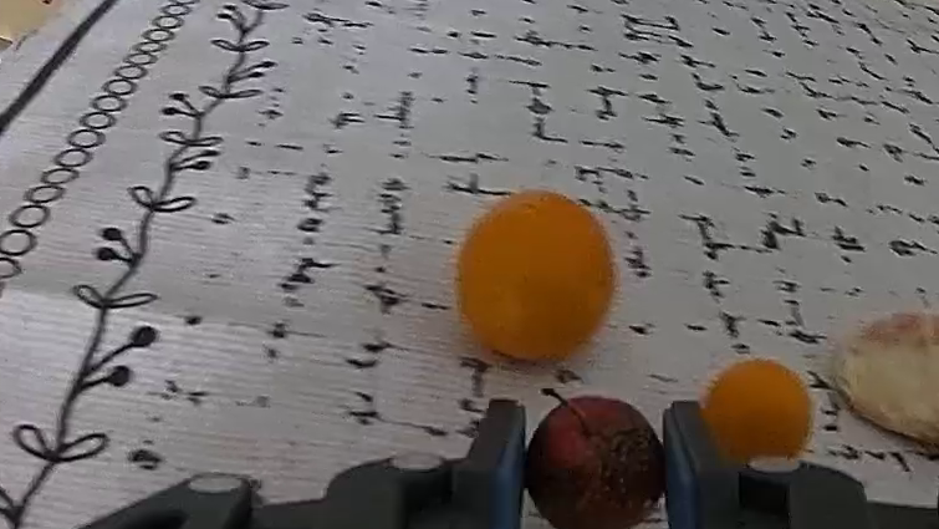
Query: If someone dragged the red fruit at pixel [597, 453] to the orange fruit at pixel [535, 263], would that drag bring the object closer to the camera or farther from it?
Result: farther
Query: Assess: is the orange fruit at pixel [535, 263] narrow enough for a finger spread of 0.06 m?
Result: yep
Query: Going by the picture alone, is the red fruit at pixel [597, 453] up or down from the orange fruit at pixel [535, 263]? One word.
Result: down
